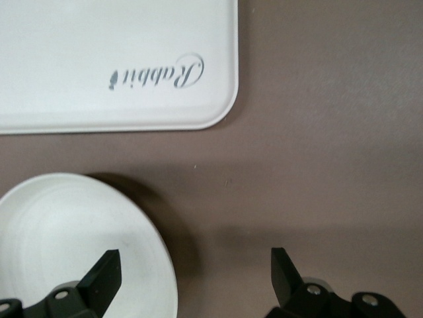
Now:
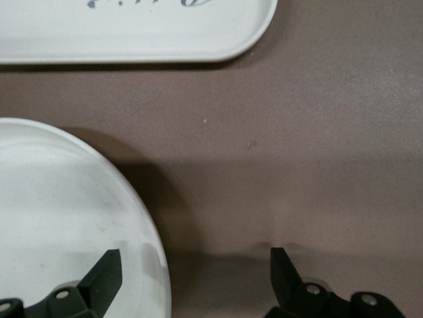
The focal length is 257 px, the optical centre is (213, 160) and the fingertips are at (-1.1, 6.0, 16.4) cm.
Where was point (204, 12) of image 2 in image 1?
[190, 92]
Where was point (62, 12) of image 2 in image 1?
[91, 93]
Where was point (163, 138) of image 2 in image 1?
[166, 179]
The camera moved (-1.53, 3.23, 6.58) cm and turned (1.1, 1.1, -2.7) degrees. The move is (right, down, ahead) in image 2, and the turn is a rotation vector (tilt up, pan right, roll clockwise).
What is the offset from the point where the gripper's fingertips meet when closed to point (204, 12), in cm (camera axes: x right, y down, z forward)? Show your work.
Match in image 1: (190, 92)
Lens distortion: small
With the camera's turn undone = (190, 92) rotated by (-1.1, -1.1, 2.7) degrees = (188, 96)
Parallax in y = 96 - 12 = 84 px
Pixels from centre = 96 - 160 = -64 px
Depth = (focal length * move down - pixels from centre * move ahead) / parallax = (257 * 3.23 - (-64) * 6.58) / 84 = (830.11 - (-421.12)) / 84 = 1251.23 / 84 = 14.9 cm
Right of the camera = (x - centre x) * depth / focal length = (204 - 213) * 14.9 / 257 = -0.5 cm
Down from the camera = (y - centre y) * depth / focal length = (12 - 160) * 14.9 / 257 = -8.6 cm
From the fingertips = (right, down, depth) - fingertips = (-0.5, -8.6, 14.9) - (-1.1, 6.0, 16.4) = (0.6, -14.6, -1.5) cm
Between the fingers? no
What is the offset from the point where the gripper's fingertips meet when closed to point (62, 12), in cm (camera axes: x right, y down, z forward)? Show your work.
Match in image 1: (91, 93)
Lens distortion: small
With the camera's turn undone = (91, 93) rotated by (-1.1, -1.1, 2.7) degrees = (89, 92)
Parallax in y = 92 - 12 = 80 px
Pixels from centre = 92 - 160 = -68 px
Depth = (focal length * move down - pixels from centre * move ahead) / parallax = (257 * 3.23 - (-68) * 6.58) / 80 = (830.11 - (-447.44)) / 80 = 1277.55 / 80 = 16.0 cm
Right of the camera = (x - centre x) * depth / focal length = (62 - 213) * 16.0 / 257 = -9.4 cm
Down from the camera = (y - centre y) * depth / focal length = (12 - 160) * 16.0 / 257 = -9.2 cm
From the fingertips = (right, down, depth) - fingertips = (-9.4, -9.2, 16.0) - (-1.1, 6.0, 16.4) = (-8.3, -15.2, -0.4) cm
Between the fingers? no
